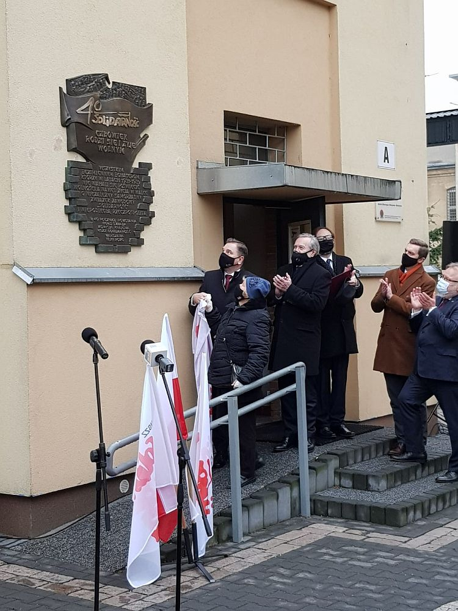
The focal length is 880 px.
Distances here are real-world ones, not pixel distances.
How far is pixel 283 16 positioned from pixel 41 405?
4.99 m

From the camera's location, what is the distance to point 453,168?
3459 cm

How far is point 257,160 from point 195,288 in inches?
81.3

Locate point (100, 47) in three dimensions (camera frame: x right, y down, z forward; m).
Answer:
(-1.03, -2.07, 7.05)

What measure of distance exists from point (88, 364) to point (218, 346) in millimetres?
1041

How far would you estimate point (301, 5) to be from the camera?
9.41 m

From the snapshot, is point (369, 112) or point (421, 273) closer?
point (421, 273)

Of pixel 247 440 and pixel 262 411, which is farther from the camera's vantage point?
pixel 262 411

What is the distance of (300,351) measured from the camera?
7680 mm

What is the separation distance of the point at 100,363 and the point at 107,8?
2.86 metres

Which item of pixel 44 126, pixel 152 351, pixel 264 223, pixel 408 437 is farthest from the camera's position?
pixel 264 223

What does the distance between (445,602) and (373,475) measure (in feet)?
7.27

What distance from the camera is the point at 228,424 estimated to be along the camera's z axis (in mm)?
6355

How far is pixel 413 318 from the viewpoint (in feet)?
26.1

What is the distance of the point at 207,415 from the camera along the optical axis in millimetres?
5988

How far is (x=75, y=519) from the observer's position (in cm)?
675

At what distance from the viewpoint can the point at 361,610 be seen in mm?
5090

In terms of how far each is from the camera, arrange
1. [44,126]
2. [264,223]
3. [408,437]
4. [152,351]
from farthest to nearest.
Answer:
[264,223]
[408,437]
[44,126]
[152,351]

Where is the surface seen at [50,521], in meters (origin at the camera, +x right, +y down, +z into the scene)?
(-1.33, 1.61, 6.58)

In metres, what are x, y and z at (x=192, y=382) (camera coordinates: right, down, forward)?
(-0.33, 0.68, 7.78)

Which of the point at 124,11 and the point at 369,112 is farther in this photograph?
the point at 369,112

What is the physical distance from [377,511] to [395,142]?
17.5 ft

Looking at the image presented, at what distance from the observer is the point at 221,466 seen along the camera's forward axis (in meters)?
7.46
